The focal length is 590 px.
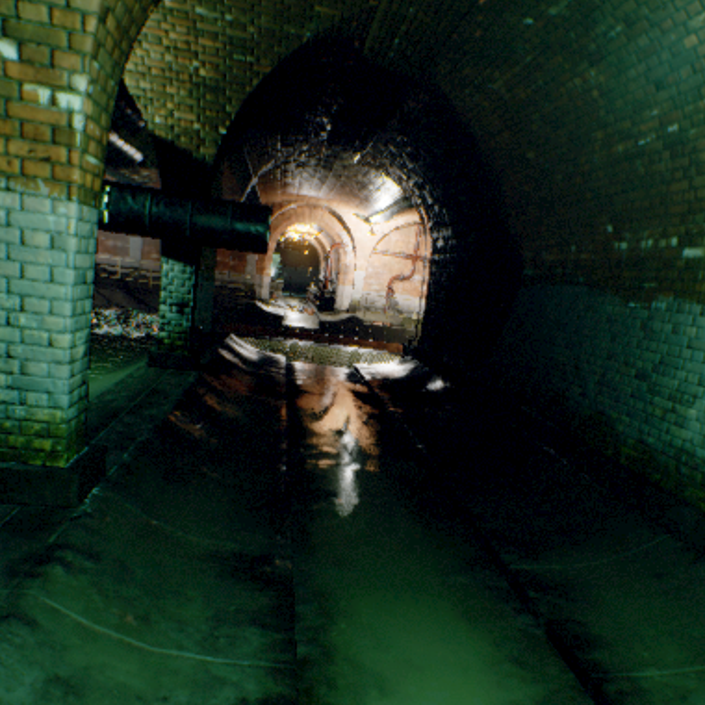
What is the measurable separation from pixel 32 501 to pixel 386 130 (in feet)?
31.8

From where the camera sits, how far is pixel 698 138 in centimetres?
487

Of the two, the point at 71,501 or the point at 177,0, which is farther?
the point at 177,0

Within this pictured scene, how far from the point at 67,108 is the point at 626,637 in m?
4.45

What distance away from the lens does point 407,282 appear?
2887cm

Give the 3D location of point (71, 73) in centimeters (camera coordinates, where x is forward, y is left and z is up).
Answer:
(334, 147, 143)

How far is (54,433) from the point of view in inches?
143

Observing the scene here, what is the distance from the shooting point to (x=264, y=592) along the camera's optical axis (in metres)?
3.55

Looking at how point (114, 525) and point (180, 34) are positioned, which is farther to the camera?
point (180, 34)

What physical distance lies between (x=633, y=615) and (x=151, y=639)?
3.02 metres

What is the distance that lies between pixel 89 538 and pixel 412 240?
26.4m

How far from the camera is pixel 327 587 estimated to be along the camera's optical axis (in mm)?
3959

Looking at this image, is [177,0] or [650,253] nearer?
[650,253]

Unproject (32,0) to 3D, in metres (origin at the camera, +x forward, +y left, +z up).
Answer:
(3.23, 1.59, 1.73)

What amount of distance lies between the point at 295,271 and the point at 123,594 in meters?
55.8

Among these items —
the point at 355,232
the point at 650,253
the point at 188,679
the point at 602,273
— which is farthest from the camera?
the point at 355,232

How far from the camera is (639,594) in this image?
3.94m

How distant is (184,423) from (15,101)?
3.50 meters

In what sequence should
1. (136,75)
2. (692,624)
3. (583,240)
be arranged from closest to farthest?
1. (692,624)
2. (583,240)
3. (136,75)

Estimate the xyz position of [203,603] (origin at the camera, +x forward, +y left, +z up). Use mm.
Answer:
(3285, 849, -1448)

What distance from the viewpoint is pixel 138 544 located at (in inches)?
142

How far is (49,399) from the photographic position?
11.8ft

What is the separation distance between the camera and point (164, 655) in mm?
2769
